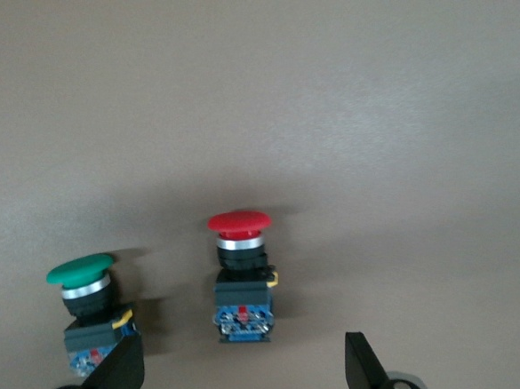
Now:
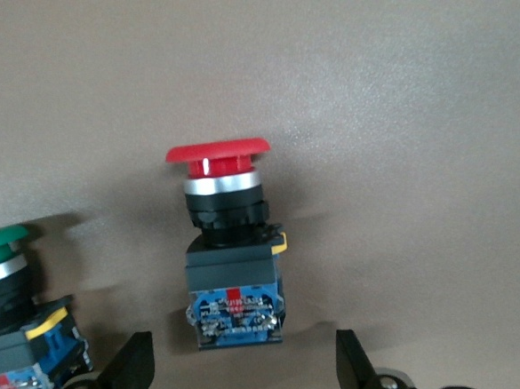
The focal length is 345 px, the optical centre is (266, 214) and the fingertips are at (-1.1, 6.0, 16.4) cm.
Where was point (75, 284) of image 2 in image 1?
[137, 294]
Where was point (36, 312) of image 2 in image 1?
[114, 310]
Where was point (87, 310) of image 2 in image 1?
[143, 311]
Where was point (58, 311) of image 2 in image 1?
[127, 312]
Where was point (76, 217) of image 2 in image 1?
[141, 251]
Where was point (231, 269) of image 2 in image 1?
[242, 294]
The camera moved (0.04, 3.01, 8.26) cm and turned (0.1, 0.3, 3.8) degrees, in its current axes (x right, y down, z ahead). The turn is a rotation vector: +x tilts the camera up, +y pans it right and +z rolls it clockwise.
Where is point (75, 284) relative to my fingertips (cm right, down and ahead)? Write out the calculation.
Same point in image 1: (137, 294)
Lens distortion: small
Corrected for the turn = (137, 294) rotated by (-0.1, -0.3, -3.8) degrees = (141, 303)
Shift in x = 141 - 75 = 66 px
Pixels from centre = 141 - 266 = -125 px
Depth = (focal length × move right - pixels from centre × move ahead) / shift = (345 × 0.04 - (-125) × 8.26) / 66 = (13.8 - (-1032.5)) / 66 = 1046.3 / 66 = 15.9 cm
Right of the camera ≈ -9.0 cm
Down from the camera ≈ 3.2 cm
Offset = (right, down, depth) - fingertips = (-9.0, 3.2, 15.9) - (-1.1, 6.0, 16.4) = (-7.9, -2.8, -0.5) cm
Between the fingers? no
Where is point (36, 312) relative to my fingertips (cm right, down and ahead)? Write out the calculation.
Same point in image 1: (114, 310)
Lens distortion: small
Corrected for the turn = (114, 310) rotated by (-0.1, -0.3, -3.8) degrees = (119, 321)
Shift in x = 119 - 36 = 83 px
Pixels from centre = 119 - 266 = -147 px
Depth = (focal length × move right - pixels from centre × move ahead) / shift = (345 × 0.04 - (-147) × 8.26) / 83 = (13.8 - (-1214.22)) / 83 = 1228.02 / 83 = 14.8 cm
Right of the camera = (x - centre x) × depth / focal length = (36 - 266) × 14.8 / 345 = -9.9 cm
Down from the camera = (y - centre y) × depth / focal length = (312 - 214) × 14.8 / 345 = 4.2 cm
Offset = (right, down, depth) - fingertips = (-9.9, 4.2, 14.8) - (-1.1, 6.0, 16.4) = (-8.8, -1.8, -1.6) cm
Between the fingers? no
